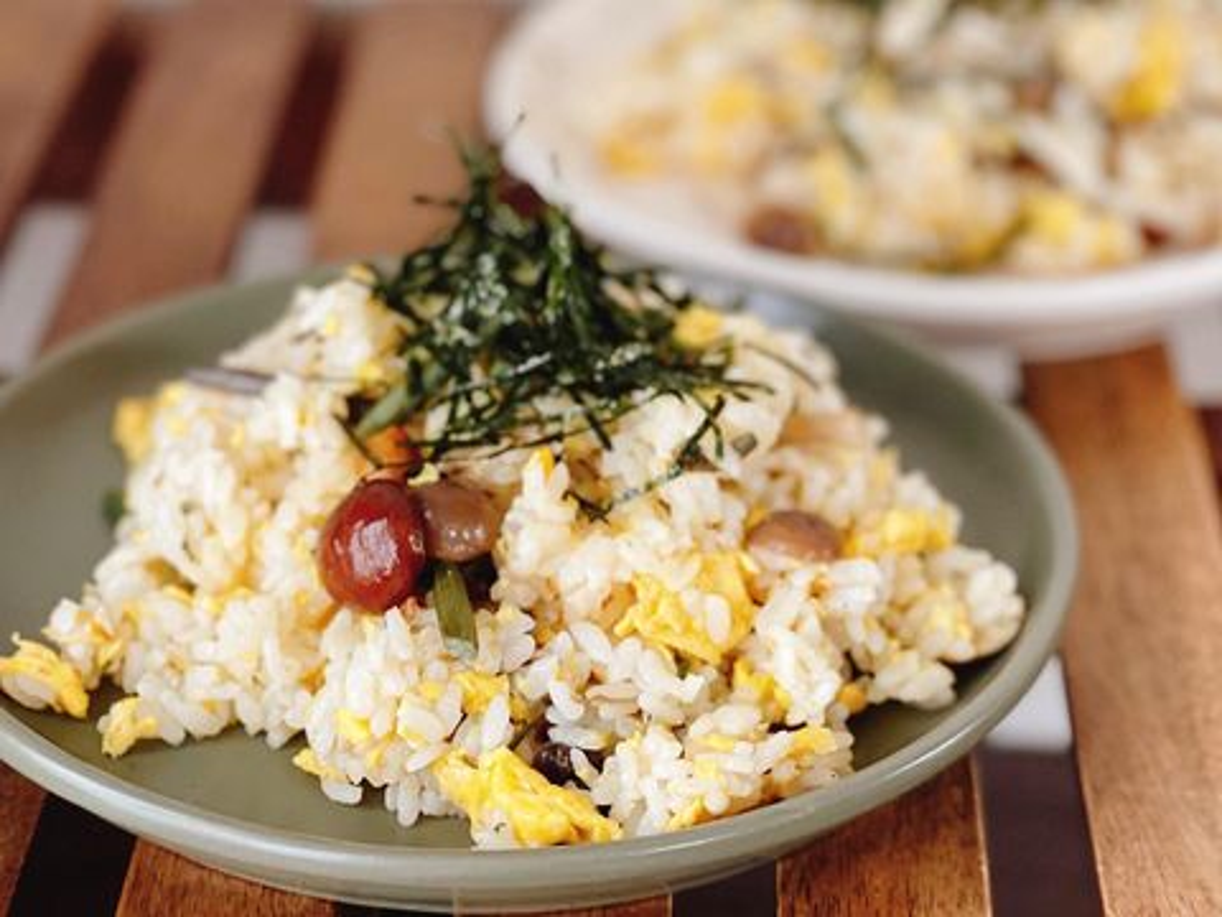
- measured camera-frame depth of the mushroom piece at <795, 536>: 54.0 centimetres
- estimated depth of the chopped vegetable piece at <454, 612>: 52.0 centimetres
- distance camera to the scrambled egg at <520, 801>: 49.2 centimetres
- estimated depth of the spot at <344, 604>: 53.0 centimetres
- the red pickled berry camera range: 52.1 centimetres
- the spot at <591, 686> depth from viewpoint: 51.9 centimetres
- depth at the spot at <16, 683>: 52.1 centimetres
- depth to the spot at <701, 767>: 49.8 centimetres
